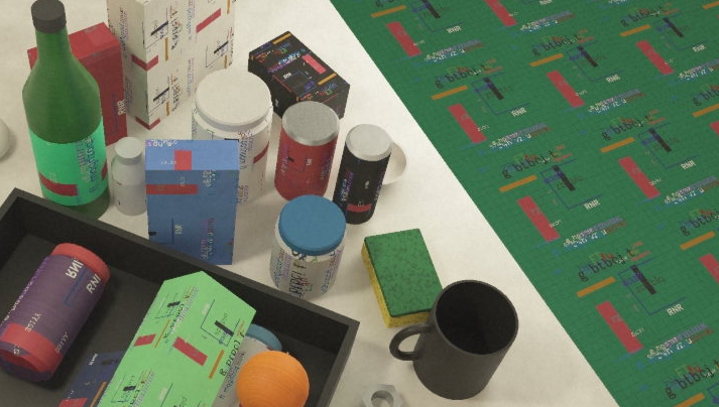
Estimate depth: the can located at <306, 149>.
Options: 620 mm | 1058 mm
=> 1058 mm
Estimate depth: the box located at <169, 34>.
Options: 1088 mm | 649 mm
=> 1088 mm
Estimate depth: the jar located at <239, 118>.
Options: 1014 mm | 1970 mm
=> 1014 mm
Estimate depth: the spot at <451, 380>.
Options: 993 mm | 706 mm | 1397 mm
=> 993 mm
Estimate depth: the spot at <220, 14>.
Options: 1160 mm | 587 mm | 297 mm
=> 1160 mm
